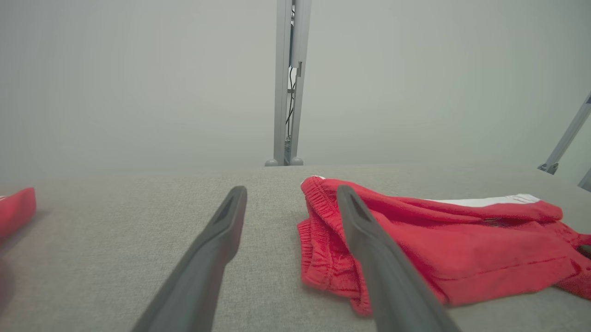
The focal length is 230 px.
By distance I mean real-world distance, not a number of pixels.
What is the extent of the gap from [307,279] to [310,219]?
2.37 inches

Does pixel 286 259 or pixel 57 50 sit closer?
pixel 286 259

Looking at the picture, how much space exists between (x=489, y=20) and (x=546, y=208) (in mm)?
563

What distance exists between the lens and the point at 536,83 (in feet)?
2.148

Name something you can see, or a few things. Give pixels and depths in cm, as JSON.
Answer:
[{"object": "garment", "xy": [462, 240], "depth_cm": 19.9}]

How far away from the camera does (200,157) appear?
63.2 cm

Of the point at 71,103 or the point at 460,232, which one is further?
the point at 71,103

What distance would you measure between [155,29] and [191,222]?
0.464 metres

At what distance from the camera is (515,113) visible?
2.300 feet

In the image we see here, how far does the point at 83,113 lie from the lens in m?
0.523

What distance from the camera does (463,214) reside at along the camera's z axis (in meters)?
0.231

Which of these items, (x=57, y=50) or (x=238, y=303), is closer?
(x=238, y=303)

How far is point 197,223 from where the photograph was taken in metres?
0.238

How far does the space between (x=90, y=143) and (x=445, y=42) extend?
0.951 metres

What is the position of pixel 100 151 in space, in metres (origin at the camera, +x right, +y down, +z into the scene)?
(-0.507, -0.065, 0.578)

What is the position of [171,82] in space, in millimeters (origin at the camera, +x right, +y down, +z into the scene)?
(-287, -222, 524)

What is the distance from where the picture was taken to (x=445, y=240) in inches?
7.98

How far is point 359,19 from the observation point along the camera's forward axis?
522mm
